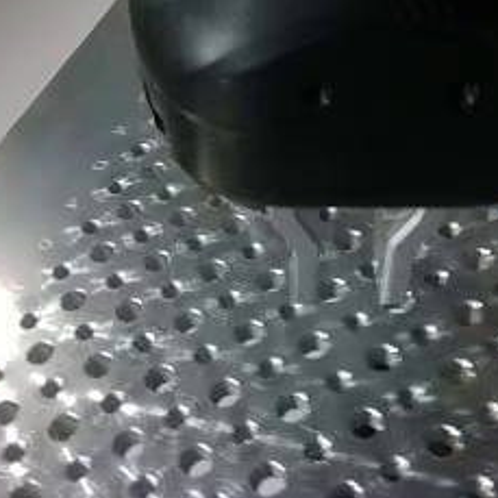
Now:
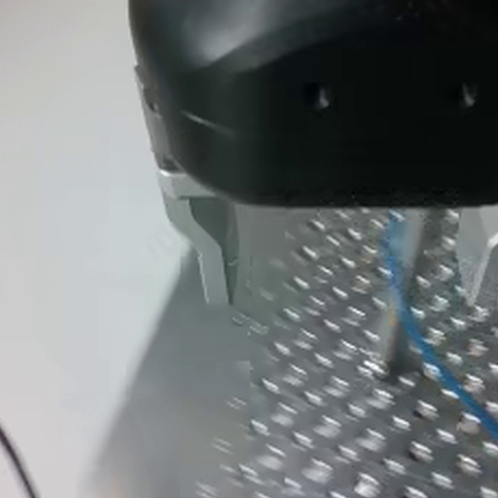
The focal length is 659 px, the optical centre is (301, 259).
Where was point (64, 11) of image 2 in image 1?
out of view
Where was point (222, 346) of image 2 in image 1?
[53, 190]
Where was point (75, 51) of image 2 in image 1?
out of view
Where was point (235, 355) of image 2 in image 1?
[67, 198]
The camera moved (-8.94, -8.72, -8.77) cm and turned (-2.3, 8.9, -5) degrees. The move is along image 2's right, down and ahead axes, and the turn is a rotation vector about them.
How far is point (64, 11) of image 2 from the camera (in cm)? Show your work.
Same point in image 1: out of view, so can't triangulate
Depth by eye ≈ 47.9 cm
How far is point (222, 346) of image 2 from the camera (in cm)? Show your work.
Same point in image 1: (53, 190)
Lens distortion: small
With the camera's turn undone = (53, 190) rotated by (2.3, -8.9, 5) degrees = (-65, 129)
Disparity in x = -65 - 222 = -287 px
Pixels from centre = -65 - 301 = -366 px
Depth = (focal length × move right - pixels from centre × move ahead) / disparity = (659 × (-8.94) - (-366) × (-8.77)) / (-287) = (-5891.46 - 3209.82) / (-287) = -9101.28 / (-287) = 31.7 cm
